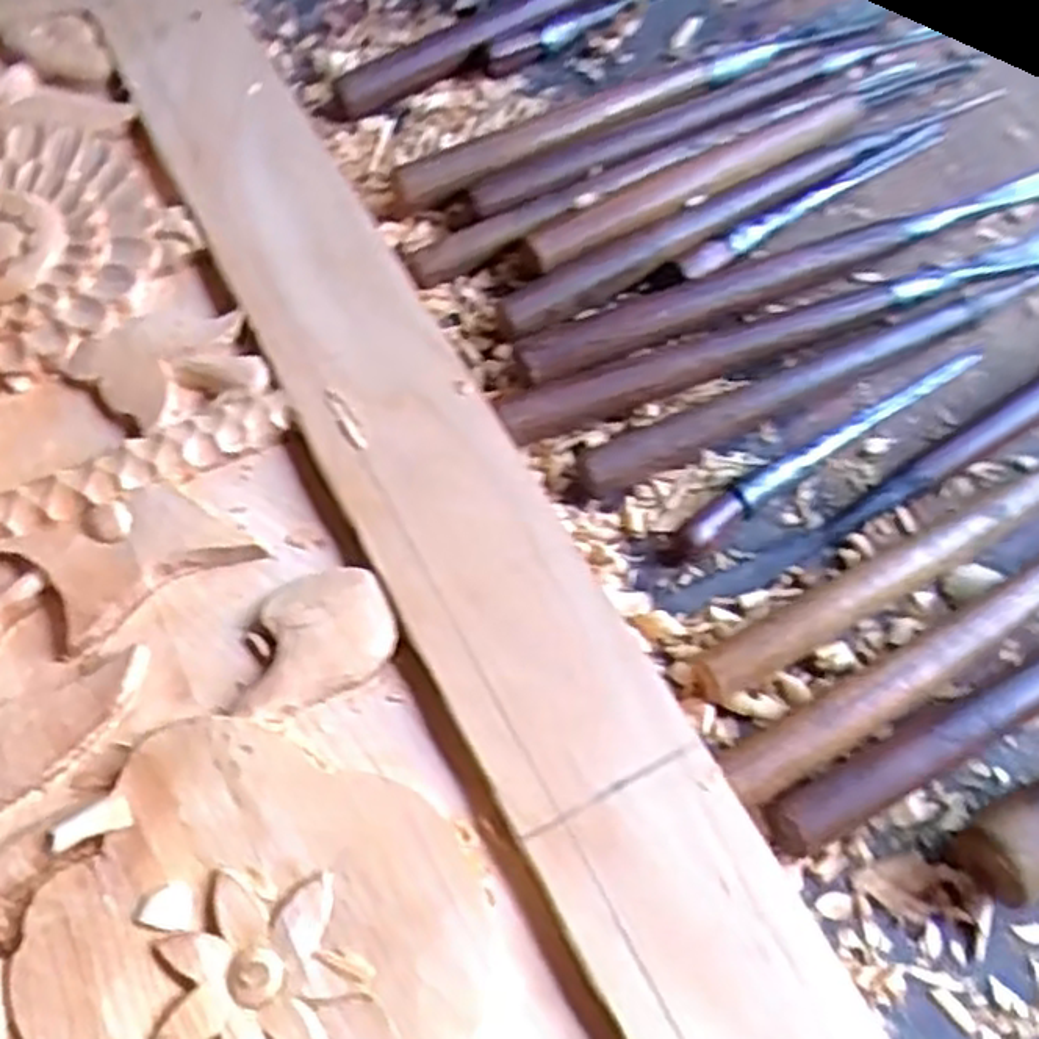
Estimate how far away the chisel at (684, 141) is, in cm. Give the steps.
Edges: (417, 281), (972, 60)
True size ≈ 24.5 cm
Size in pixels = √((972 − 417)² + (281 − 60)²) = 597 px
Focal length ≈ 1040 px
Depth = focal length × true size ÷ size in pixels = 1040 × 24.5 ÷ 597 = 42.7 cm
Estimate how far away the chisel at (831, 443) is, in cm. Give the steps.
Edges: (663, 563), (971, 352)
True size ≈ 12.9 cm
Size in pixels = √((971 − 663)² + (563 − 352)²) = 373 px
Depth = focal length × true size ÷ size in pixels = 1040 × 12.9 ÷ 373 = 36.0 cm
